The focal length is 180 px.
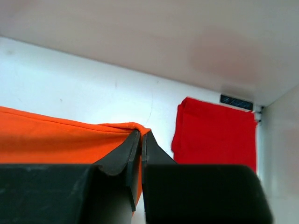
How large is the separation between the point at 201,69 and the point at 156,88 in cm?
15.0

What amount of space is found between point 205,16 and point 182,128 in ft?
0.93

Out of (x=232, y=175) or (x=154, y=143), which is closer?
(x=232, y=175)

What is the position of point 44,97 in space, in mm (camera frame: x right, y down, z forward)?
(-322, -52, 556)

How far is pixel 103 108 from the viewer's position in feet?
1.81

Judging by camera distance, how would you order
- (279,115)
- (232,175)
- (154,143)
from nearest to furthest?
(232,175)
(154,143)
(279,115)

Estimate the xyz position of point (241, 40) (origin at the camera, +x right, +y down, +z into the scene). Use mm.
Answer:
(209, -170, 413)

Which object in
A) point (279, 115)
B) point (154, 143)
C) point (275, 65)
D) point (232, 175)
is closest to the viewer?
point (232, 175)

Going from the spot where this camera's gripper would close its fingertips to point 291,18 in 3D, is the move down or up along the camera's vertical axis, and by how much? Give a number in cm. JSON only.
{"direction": "up", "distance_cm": 20.1}

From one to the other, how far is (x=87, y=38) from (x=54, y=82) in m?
0.18

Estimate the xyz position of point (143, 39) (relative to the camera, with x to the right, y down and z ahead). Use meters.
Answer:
(-0.016, -0.196, 0.474)

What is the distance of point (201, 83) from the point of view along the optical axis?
58.7 cm

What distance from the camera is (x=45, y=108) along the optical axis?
21.41 inches

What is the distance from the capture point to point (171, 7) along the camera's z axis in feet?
1.24

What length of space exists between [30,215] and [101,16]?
1.607 feet

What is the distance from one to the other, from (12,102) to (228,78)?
652mm

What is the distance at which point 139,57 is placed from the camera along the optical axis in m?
0.54

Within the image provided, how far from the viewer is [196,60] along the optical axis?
19.78 inches

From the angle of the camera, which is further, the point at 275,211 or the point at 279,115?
the point at 279,115

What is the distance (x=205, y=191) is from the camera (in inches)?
1.27

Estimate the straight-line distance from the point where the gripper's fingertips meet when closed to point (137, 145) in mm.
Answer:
41

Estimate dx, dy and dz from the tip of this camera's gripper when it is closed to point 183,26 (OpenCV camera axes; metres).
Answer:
(0.084, -0.217, 0.265)

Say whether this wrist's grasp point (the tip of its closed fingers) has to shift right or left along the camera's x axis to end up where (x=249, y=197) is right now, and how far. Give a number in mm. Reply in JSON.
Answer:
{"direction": "right", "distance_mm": 24}

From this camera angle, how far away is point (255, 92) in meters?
0.57

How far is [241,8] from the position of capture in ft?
1.15

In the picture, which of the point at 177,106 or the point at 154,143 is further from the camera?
the point at 177,106
